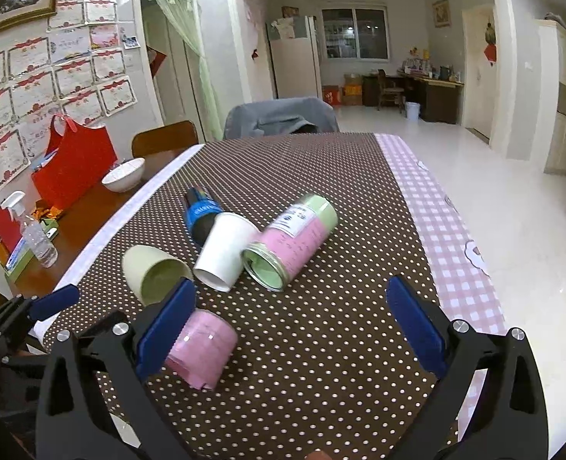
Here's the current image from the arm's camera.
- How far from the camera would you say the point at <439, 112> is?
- ~285.7 cm
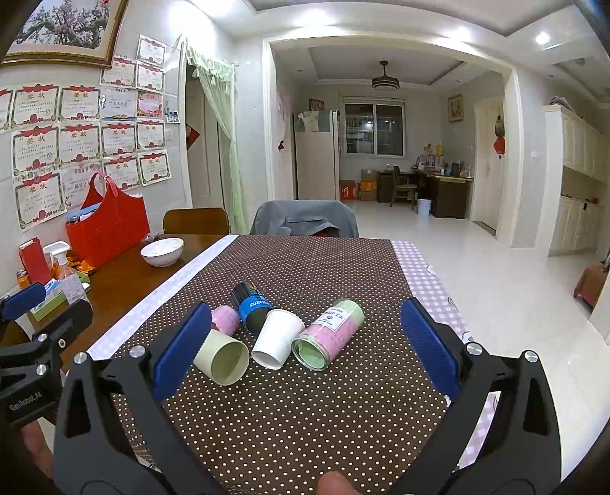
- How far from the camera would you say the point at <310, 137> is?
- ~376.7 cm
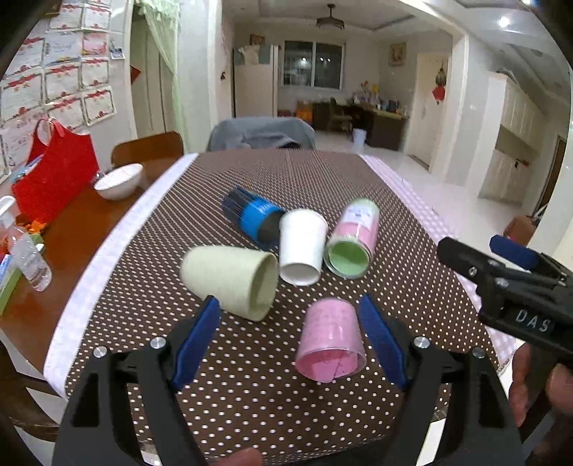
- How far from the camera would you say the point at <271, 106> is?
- ~329.9 cm
